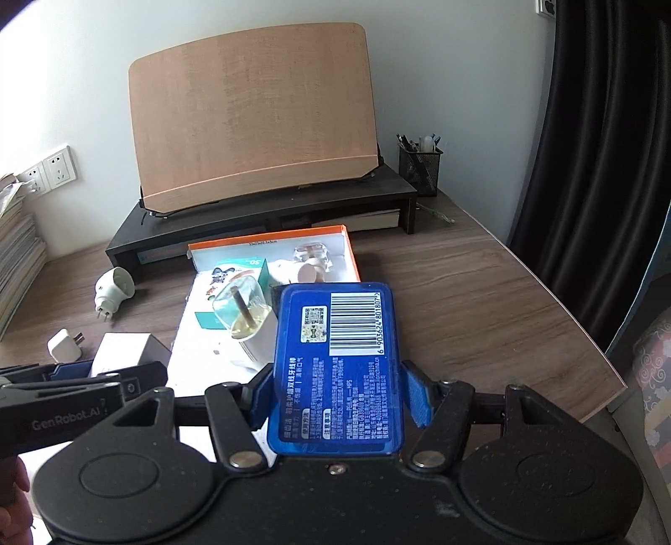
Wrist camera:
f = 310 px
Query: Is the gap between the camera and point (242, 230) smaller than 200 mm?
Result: No
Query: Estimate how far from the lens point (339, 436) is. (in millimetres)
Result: 107 mm
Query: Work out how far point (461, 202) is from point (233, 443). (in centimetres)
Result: 81.5 cm
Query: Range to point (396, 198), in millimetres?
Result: 454 mm
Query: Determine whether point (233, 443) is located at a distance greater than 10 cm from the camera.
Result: No
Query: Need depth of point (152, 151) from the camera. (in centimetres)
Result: 39.5 cm
